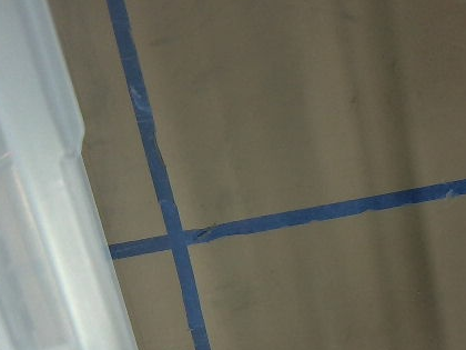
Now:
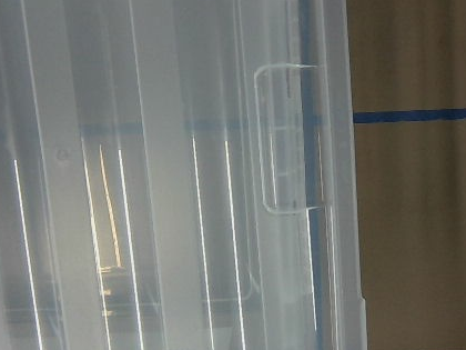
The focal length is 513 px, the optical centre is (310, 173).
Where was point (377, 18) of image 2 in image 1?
[253, 80]
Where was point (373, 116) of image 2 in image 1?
[271, 220]
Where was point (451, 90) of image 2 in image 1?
[379, 168]
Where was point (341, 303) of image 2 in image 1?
out of view
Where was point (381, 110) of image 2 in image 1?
[281, 211]
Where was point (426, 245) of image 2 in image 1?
out of view
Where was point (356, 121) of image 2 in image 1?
[248, 231]
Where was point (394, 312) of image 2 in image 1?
out of view
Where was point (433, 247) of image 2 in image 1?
out of view
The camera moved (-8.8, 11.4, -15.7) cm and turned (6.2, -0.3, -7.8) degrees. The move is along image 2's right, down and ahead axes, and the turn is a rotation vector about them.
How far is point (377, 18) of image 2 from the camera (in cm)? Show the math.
Match in image 1: (253, 80)
Lens distortion: small
Corrected for the turn = (253, 80) rotated by (-6.2, 0.3, 7.8) degrees = (266, 130)
Parallax in y = 130 − 18 = 112 px
Pixels from centre = 130 − 173 = -43 px
Depth = (focal length × move down − pixels from centre × move ahead) / parallax = (513 × 11.4 − (-43) × (-15.7)) / 112 = (5848.2 − 675.1) / 112 = 5173.1 / 112 = 46.2 cm
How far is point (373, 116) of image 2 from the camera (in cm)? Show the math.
Match in image 1: (271, 220)
Lens distortion: small
Corrected for the turn = (271, 220) rotated by (-6.2, 0.3, 7.8) degrees = (263, 271)
Parallax in y = 271 − 116 = 155 px
Pixels from centre = 271 − 173 = 98 px
Depth = (focal length × move down − pixels from centre × move ahead) / parallax = (513 × 11.4 − 98 × (-15.7)) / 155 = (5848.2 − (-1538.6)) / 155 = 7386.8 / 155 = 47.7 cm
